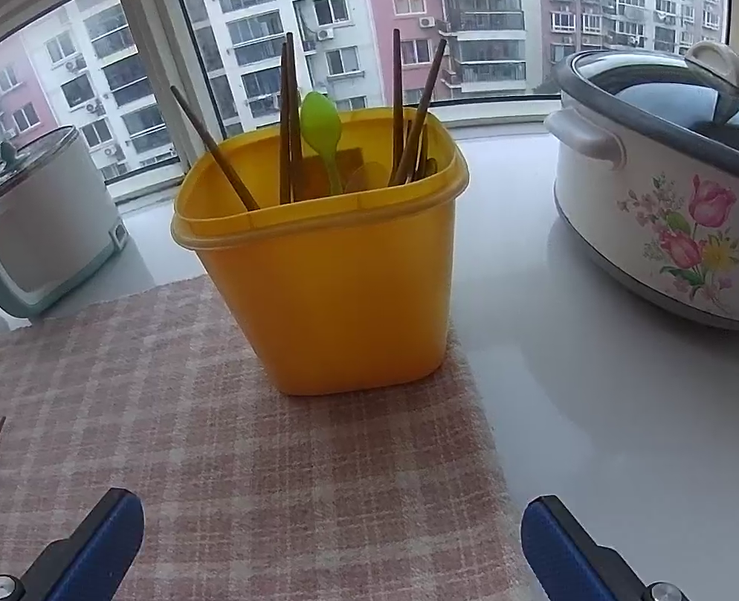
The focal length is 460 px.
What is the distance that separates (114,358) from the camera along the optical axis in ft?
1.109

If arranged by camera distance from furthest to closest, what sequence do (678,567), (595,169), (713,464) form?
(595,169)
(713,464)
(678,567)

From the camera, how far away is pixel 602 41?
1.759ft

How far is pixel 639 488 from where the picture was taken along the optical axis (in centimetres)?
21.2

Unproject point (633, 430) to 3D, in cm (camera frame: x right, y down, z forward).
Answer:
(16.4, 7.3, 24.0)

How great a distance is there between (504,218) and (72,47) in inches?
22.25

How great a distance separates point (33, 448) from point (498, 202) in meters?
0.473

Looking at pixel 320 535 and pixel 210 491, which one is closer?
pixel 320 535

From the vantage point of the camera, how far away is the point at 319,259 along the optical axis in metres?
0.202

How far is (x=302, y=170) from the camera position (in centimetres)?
27.2

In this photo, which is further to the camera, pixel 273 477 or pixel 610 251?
pixel 610 251

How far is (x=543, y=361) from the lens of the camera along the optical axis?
0.286 metres

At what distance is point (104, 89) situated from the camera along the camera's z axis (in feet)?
1.617

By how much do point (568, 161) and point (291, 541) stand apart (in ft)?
1.068

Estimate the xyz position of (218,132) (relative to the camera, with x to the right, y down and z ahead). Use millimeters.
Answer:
(-193, -227, 557)

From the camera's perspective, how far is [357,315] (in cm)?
23.2

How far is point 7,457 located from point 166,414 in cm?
16.1

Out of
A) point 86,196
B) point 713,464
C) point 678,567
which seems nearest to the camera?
point 678,567

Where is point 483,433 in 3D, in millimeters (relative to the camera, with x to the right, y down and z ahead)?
(66, 74, 249)

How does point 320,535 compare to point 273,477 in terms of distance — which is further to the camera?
point 273,477

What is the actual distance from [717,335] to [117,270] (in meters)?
0.570

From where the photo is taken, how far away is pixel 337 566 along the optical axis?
8.03 inches

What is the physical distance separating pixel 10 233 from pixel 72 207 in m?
0.073
